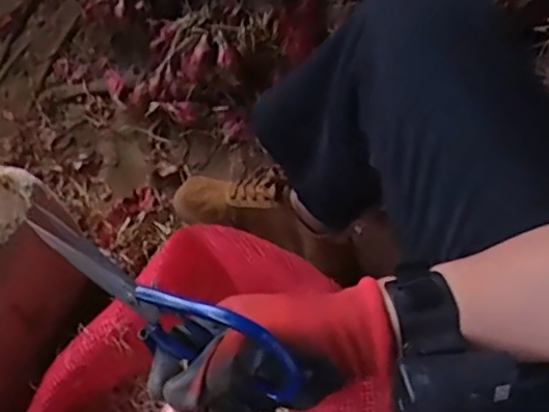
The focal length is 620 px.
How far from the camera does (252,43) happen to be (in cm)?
96.9

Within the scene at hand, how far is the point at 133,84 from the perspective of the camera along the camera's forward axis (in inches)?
40.28

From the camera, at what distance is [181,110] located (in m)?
0.97

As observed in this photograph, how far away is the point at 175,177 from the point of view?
3.082 feet

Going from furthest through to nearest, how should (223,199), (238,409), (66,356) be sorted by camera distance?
1. (223,199)
2. (66,356)
3. (238,409)

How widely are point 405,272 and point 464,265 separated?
37 millimetres

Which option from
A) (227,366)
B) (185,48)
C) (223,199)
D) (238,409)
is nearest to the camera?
(227,366)

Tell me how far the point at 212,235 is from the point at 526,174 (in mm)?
254

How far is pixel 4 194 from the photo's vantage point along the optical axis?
573 millimetres

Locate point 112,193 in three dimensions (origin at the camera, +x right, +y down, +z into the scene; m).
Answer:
(-0.244, -0.019, 0.928)

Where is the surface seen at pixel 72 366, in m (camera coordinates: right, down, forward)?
(-0.163, 0.130, 0.492)

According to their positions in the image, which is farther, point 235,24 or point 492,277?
point 235,24

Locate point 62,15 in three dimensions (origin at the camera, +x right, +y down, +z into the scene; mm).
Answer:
(-359, -324, 1051)

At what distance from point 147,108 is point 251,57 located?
18.2cm

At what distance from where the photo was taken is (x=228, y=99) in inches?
38.48

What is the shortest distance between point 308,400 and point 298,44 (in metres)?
0.73

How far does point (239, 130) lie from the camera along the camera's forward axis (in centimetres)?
98.3

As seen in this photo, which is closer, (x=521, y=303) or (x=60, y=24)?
(x=521, y=303)

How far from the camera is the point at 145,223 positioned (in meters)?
0.90

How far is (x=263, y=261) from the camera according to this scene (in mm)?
530

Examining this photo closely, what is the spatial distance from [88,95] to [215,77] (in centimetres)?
21.2

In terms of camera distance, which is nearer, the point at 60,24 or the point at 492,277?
the point at 492,277

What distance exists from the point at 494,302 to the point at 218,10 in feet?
2.46
